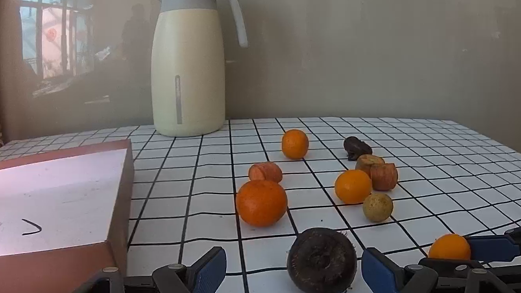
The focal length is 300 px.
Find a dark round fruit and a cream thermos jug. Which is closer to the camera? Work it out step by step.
Dark round fruit: at (320, 267), depth ≈ 17.2 cm
Cream thermos jug: at (187, 63), depth ≈ 42.0 cm
Comparison: 17.2 < 42.0
Closer: dark round fruit
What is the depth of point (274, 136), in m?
0.49
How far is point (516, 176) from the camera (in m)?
0.38
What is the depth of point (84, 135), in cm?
48.4
